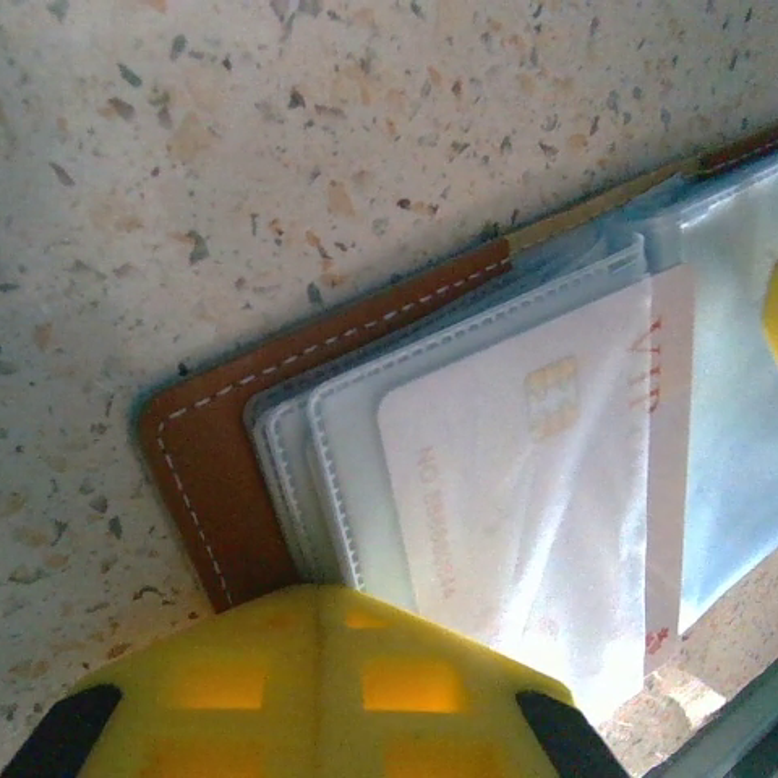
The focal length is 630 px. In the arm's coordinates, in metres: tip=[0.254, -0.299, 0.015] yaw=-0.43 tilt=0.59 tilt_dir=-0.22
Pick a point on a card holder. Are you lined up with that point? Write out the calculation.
Card holder: at (214, 477)
Where the gripper would land: (298, 600)
Gap right in the image ≈ -0.013 m
Gap up in the image ≈ 0.027 m
Image right, in the arm's axes = (cos(yaw), sin(yaw)) = (cos(-0.43), sin(-0.43)) = (0.909, -0.417)
Image up, in the arm's axes = (-sin(yaw), cos(yaw)) = (0.417, 0.909)
Move = gap right * image right + gap up * image up = -0.013 * (0.909, -0.417) + 0.027 * (0.417, 0.909) = (-0.001, 0.030) m
Target = tip + move = (0.254, -0.299) + (-0.001, 0.030) = (0.253, -0.269) m
Distance to move = sqrt((-0.001)^2 + 0.030^2) = 0.030 m
Lined up (within 0.02 m)? 0.030 >= 0.02, so no
